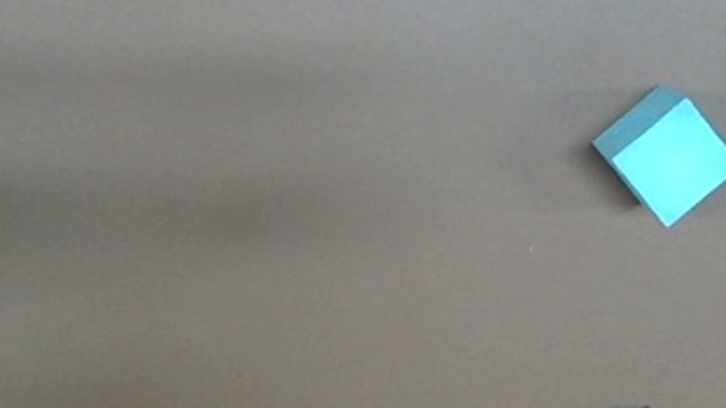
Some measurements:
In this image, is the light blue block located at x=664, y=148 narrower than 4.3 cm? Answer: Nope
Depth reading at the light blue block located at x=664, y=148 in centimetres? Answer: That's 55.9 cm.
